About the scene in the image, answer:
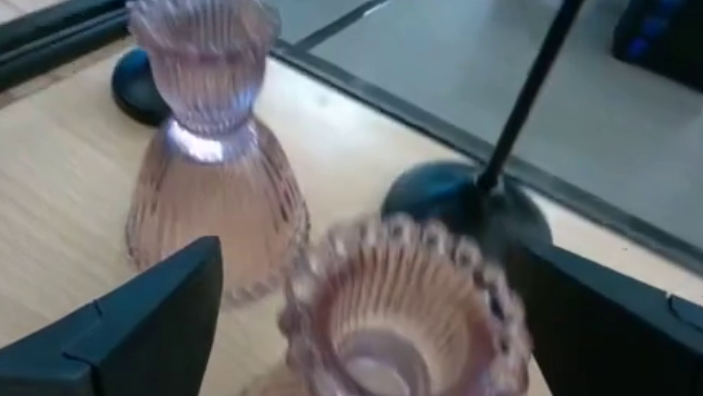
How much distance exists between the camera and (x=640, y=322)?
2.82 inches

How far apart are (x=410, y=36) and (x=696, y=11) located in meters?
1.173

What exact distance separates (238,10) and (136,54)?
0.134 meters

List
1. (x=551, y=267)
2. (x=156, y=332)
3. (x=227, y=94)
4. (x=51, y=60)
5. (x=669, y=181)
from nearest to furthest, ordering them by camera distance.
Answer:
(x=156, y=332), (x=551, y=267), (x=227, y=94), (x=51, y=60), (x=669, y=181)

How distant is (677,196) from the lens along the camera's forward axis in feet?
5.812

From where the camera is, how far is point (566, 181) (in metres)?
1.743

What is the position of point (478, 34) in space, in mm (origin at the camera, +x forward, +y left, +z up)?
(2369, -598, 774)

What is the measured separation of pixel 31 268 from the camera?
171mm

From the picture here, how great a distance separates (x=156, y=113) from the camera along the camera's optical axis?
22.2 cm

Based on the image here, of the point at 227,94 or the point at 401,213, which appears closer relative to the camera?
the point at 227,94

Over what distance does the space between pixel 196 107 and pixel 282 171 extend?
4.7 cm

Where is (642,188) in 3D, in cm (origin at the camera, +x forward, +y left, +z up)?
(177.2, -100.4, 3.3)

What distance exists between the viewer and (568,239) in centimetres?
21.5

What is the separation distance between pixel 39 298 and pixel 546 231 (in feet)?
0.620

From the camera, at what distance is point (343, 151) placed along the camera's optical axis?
0.234 m

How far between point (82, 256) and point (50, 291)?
0.016 metres

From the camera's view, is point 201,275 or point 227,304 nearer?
point 201,275

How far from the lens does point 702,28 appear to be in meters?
2.119

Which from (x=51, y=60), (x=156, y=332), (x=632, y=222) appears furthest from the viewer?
(x=632, y=222)

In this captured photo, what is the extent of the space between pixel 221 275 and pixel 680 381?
0.261ft

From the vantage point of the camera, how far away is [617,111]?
207.9 cm

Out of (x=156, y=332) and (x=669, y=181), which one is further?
(x=669, y=181)

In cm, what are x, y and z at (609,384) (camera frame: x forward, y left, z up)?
(7.9, -3.9, -2.8)
